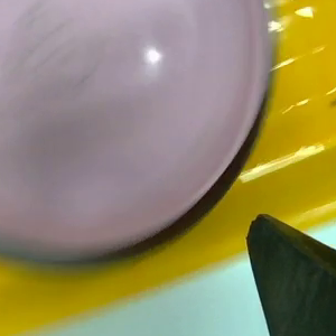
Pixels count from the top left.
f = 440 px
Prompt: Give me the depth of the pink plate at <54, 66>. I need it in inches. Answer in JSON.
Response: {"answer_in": 7.9}

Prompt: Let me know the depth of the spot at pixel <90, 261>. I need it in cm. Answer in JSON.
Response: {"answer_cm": 21.7}

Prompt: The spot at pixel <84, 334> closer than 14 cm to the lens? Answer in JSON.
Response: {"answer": false}

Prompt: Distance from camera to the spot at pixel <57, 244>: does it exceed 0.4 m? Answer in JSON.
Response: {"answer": false}

